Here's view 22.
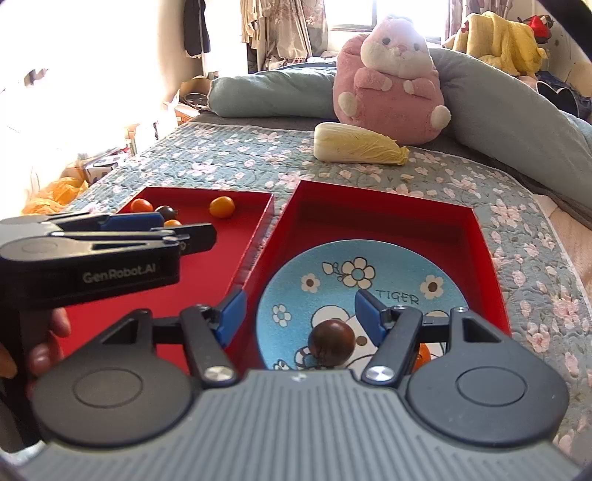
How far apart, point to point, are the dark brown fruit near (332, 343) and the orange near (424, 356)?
The orange near (424, 356) lies at a distance from the dark brown fruit near (332, 343) of about 78 mm.
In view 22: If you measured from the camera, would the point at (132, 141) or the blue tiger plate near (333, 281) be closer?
Checking the point at (132, 141) against the blue tiger plate near (333, 281), the one with less depth is the blue tiger plate near (333, 281).
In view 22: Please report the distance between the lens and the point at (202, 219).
The photo places the point at (202, 219) at a depth of 398 mm.
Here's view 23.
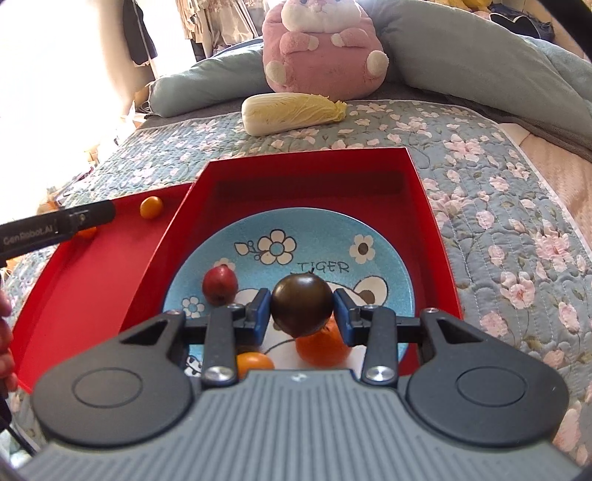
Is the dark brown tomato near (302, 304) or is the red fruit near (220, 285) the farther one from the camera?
Between the red fruit near (220, 285) and the dark brown tomato near (302, 304), the one that lies farther from the camera is the red fruit.
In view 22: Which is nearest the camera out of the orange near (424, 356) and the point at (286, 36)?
Between the orange near (424, 356) and the point at (286, 36), the one more in the foreground is the orange near (424, 356).
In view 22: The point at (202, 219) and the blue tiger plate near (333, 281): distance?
The distance separating the point at (202, 219) and the blue tiger plate near (333, 281) is roughly 223 mm.
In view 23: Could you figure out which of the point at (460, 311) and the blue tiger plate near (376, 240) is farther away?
Of the point at (460, 311) and the blue tiger plate near (376, 240), the more remote from the camera is the blue tiger plate near (376, 240).
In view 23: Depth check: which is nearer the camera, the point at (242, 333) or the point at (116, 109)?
Measured from the camera, the closer of the point at (242, 333) and the point at (116, 109) is the point at (242, 333).
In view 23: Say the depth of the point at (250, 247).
The point at (250, 247) lies at roughly 275 mm from the camera.
